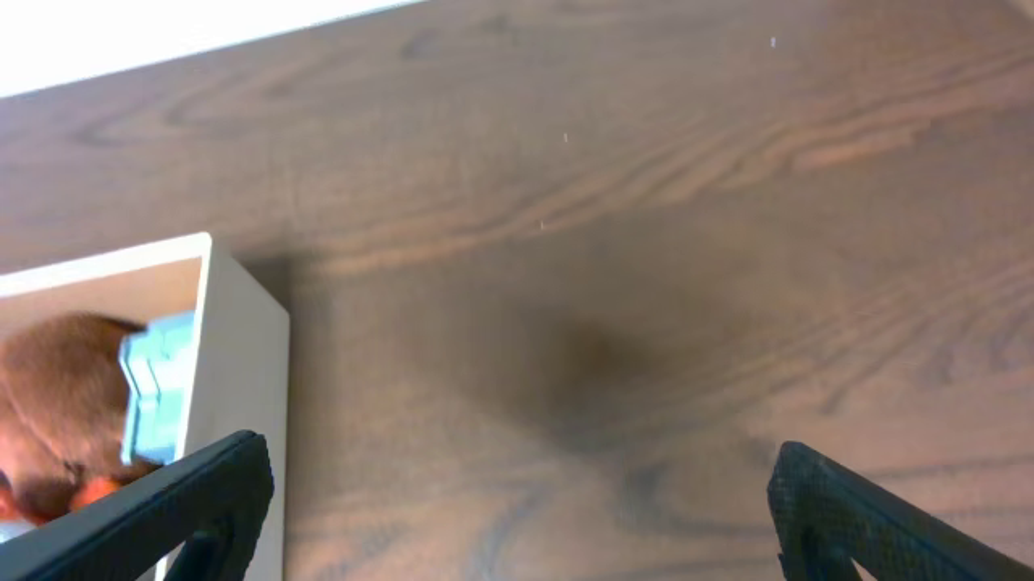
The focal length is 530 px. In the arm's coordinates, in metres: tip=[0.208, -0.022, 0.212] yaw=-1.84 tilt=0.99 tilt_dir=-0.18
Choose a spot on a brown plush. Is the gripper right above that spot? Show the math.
Brown plush: pixel (62, 380)
Spot straight below the gripper: (564, 567)
Gap right in the picture ≈ -0.266 m
Gap up in the picture ≈ 0.083 m
Picture right, in the arm's axes = (cos(yaw), sin(yaw)) = (cos(-1.84), sin(-1.84)) = (-0.266, -0.964)
Picture up, in the arm's axes = (-sin(yaw), cos(yaw)) = (0.964, -0.266)
Move = gap right × picture right + gap up × picture up = -0.266 × (-0.266, -0.964) + 0.083 × (0.964, -0.266) = (0.151, 0.234) m
Goal = tip + move = (0.208, -0.022) + (0.151, 0.234) = (0.359, 0.212) m
Length of the move = √(0.151² + 0.234²) = 0.278 m
Lined up (within 0.02 m)? 0.278 ≥ 0.02, so no
